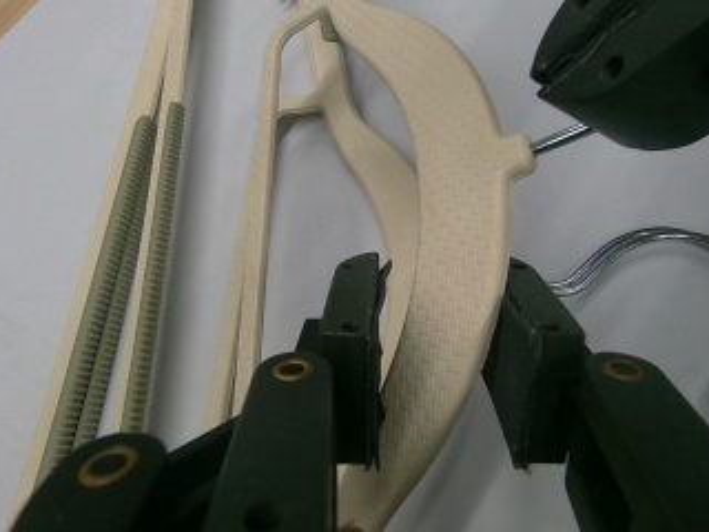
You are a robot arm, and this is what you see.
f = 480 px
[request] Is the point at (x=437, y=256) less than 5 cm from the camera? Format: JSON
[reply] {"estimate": false}
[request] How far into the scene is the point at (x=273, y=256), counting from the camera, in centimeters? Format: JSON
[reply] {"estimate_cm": 16.3}
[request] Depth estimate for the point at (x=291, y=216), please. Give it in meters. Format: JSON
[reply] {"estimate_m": 0.167}
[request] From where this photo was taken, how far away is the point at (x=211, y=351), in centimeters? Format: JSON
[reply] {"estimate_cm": 15.5}
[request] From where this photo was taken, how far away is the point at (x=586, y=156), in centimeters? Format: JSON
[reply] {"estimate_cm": 14.5}
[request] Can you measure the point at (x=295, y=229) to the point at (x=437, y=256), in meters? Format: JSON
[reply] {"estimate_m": 0.079}
